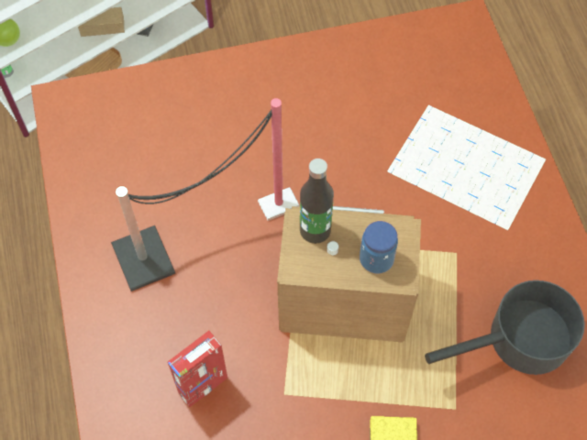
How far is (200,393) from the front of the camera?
6.063 feet

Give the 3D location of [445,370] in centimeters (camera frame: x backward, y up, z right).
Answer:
(-190.2, -30.6, 30.8)

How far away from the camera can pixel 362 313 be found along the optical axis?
181.7 centimetres

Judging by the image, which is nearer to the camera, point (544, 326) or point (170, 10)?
point (544, 326)

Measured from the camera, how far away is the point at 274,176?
1.958 metres

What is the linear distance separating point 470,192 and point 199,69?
71.2 cm

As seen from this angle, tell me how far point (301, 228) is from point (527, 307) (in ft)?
1.797

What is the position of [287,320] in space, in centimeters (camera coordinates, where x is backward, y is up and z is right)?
(-188.2, -20.2, -1.2)

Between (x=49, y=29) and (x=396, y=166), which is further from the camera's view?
(x=49, y=29)

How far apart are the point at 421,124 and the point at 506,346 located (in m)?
0.592

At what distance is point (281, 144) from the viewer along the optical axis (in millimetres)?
1851

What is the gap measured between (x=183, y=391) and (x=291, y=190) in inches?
21.11

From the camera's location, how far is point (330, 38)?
7.558ft

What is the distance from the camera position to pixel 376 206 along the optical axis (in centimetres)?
208.2

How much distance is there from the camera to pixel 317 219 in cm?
168.2

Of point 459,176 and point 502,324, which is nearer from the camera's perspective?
point 502,324

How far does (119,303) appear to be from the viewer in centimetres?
197.1
